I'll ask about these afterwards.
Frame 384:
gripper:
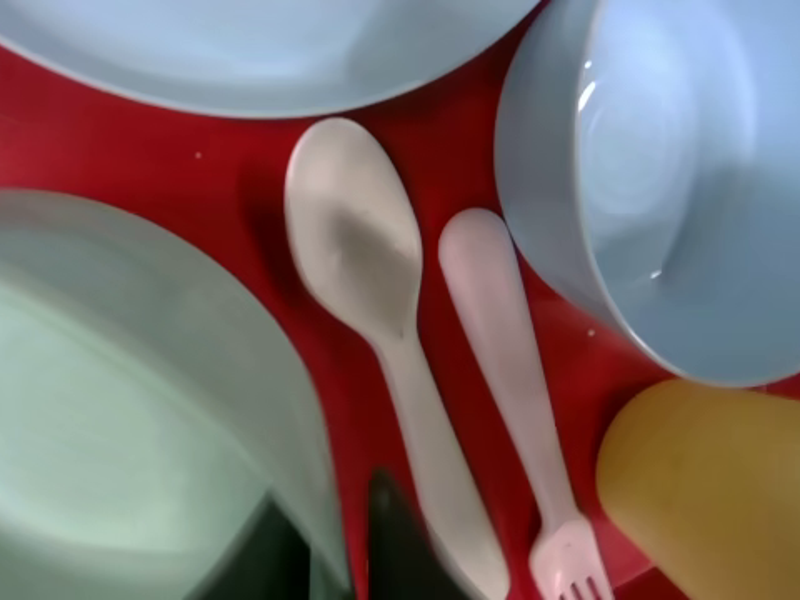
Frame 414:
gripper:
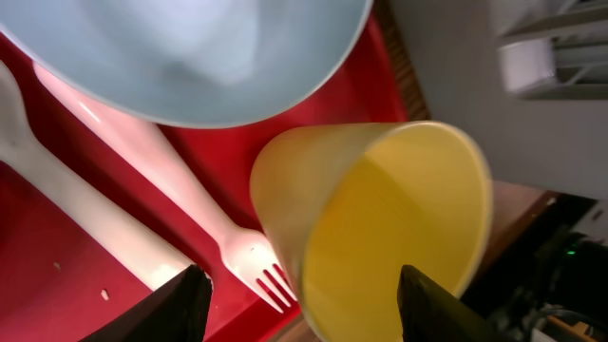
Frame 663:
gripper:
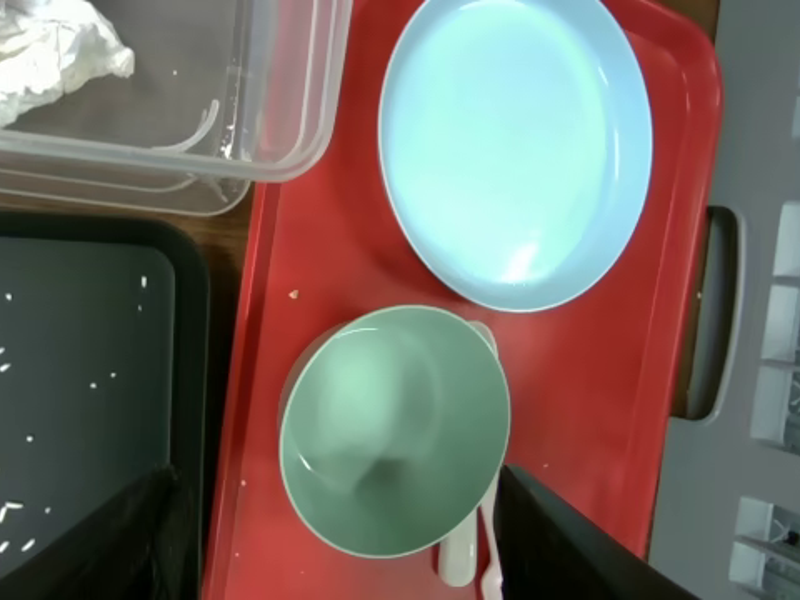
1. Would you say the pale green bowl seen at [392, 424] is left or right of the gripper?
Right
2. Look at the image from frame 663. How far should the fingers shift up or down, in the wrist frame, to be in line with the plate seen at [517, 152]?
Up 12 mm
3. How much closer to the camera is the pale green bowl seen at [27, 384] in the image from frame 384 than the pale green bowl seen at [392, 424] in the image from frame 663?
172 mm
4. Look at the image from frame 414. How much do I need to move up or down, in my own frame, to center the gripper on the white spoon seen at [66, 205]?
Up 8 mm
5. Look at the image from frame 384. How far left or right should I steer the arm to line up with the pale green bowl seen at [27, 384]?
Left 72 mm
